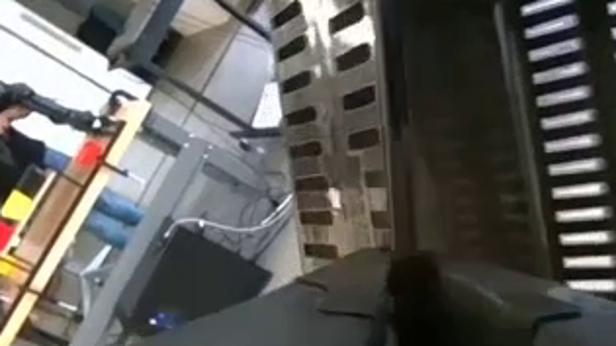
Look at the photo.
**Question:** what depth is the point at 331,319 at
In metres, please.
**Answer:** 0.065 m

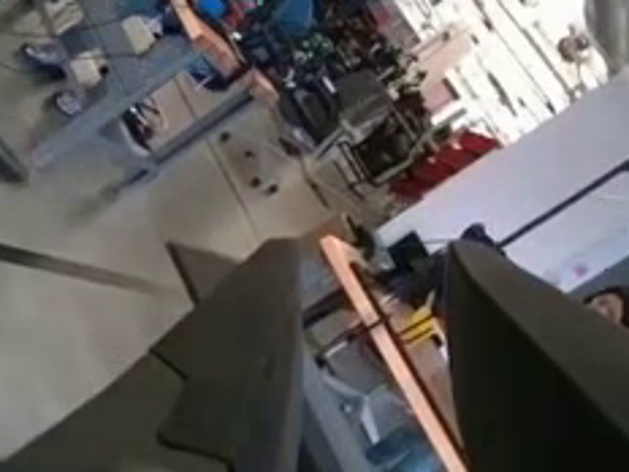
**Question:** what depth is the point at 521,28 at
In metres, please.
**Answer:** 4.619 m

